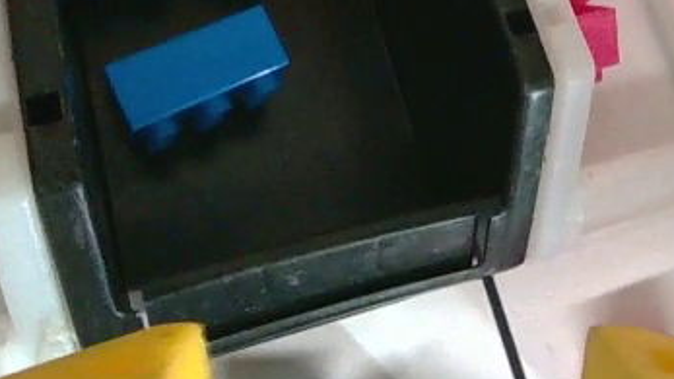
answer left or right: which way must the blue lego at <183, 78> move to be horizontally centred in the image? right
Would the gripper fingertips overshoot the blue lego at <183, 78> given a forward move of 0.065 metres? no
